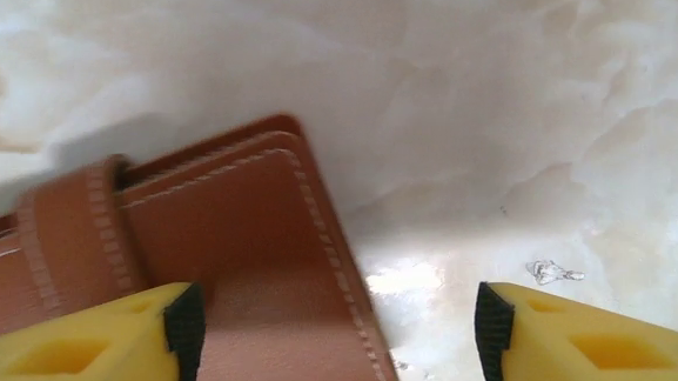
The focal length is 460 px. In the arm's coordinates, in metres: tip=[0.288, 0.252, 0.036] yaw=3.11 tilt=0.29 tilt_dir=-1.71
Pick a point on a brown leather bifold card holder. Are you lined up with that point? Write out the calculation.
Brown leather bifold card holder: at (232, 213)
Where the gripper would land: (338, 280)
Gap right in the picture ≈ -0.023 m
Gap up in the picture ≈ 0.016 m
Picture right, in the arm's axes = (cos(yaw), sin(yaw)) = (cos(3.11), sin(3.11)) = (-1.000, 0.032)
Picture up, in the arm's axes = (-sin(yaw), cos(yaw)) = (-0.032, -1.000)
Move = gap right × picture right + gap up × picture up = -0.023 × (-1.000, 0.032) + 0.016 × (-0.032, -1.000) = (0.022, -0.017) m
Goal = tip + move = (0.288, 0.252) + (0.022, -0.017) = (0.310, 0.235) m
Distance to move = √(0.022² + (-0.017)²) = 0.028 m
Lined up (within 0.02 m)? 0.028 ≥ 0.02, so no
